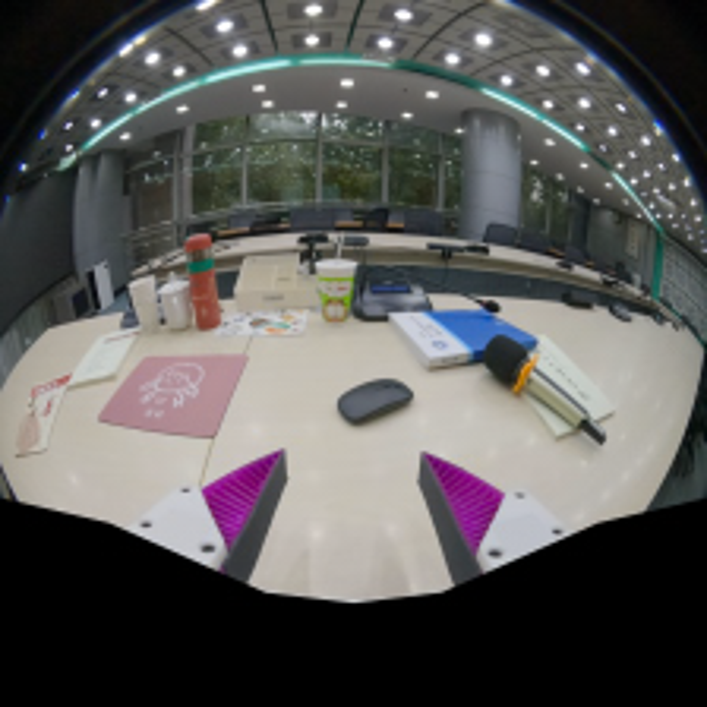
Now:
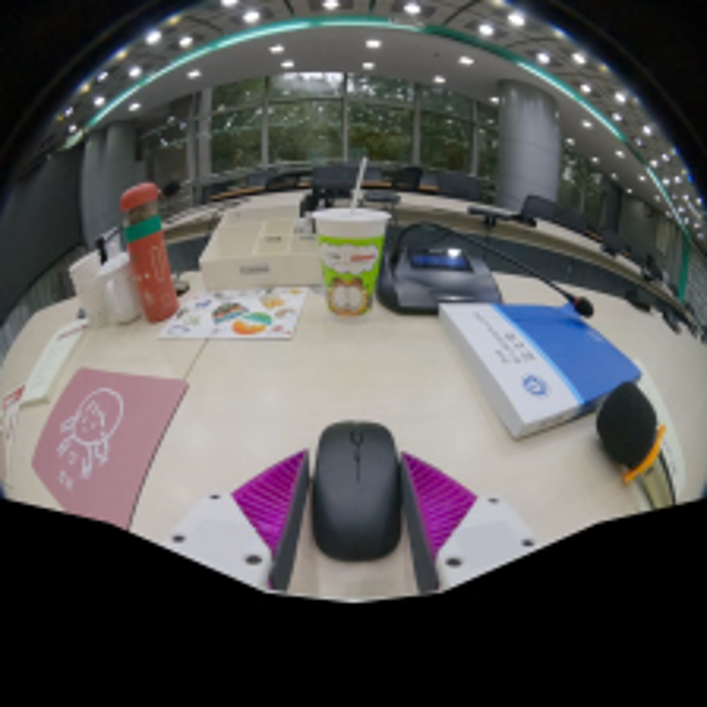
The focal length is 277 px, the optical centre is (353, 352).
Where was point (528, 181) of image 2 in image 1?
[489, 209]
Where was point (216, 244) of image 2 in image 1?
[244, 280]
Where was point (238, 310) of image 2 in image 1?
[266, 322]
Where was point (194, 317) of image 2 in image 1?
[236, 325]
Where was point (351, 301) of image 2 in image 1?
[338, 313]
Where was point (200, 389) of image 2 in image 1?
[257, 358]
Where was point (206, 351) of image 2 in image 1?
[254, 342]
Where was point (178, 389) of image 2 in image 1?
[242, 360]
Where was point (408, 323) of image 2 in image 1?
[370, 325]
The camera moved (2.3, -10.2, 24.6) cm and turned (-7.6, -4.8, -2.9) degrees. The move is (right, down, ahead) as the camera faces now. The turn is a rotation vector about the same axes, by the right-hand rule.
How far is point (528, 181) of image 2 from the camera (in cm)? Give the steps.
Same point in image 1: (489, 209)
Lens distortion: too large to triangulate
Depth ≈ 252.0 cm
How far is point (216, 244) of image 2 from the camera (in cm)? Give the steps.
Same point in image 1: (244, 280)
Lens distortion: too large to triangulate
Depth ≈ 44.3 cm
